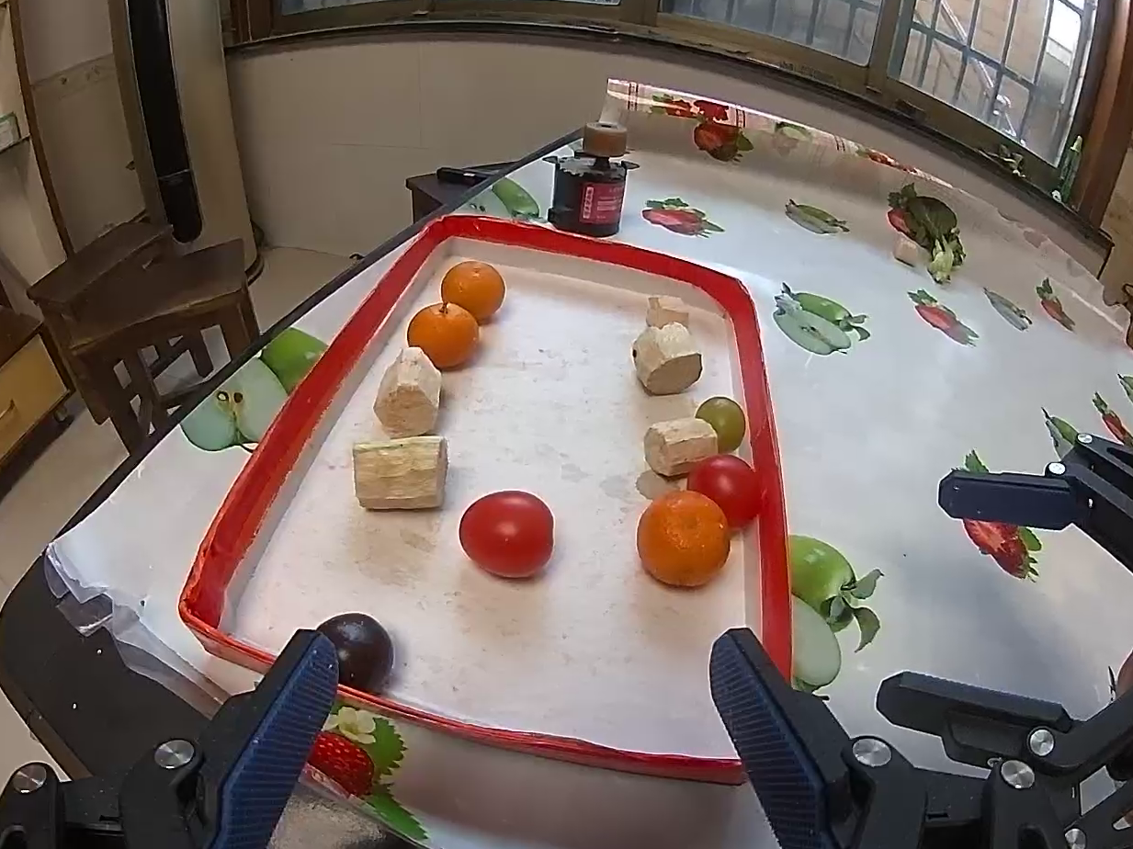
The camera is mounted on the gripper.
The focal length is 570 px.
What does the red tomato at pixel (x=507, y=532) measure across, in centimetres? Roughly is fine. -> My estimate is 3 centimetres.
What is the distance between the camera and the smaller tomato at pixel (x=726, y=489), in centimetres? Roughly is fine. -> It's 22 centimetres away.
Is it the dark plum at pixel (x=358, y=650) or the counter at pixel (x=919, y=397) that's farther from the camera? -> It's the counter.
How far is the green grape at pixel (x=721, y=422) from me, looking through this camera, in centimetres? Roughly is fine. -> That's 25 centimetres.
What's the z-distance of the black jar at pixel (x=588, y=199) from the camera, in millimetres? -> It's about 397 millimetres away.
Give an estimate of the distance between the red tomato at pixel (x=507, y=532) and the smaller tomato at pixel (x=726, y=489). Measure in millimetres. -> Around 92 millimetres.
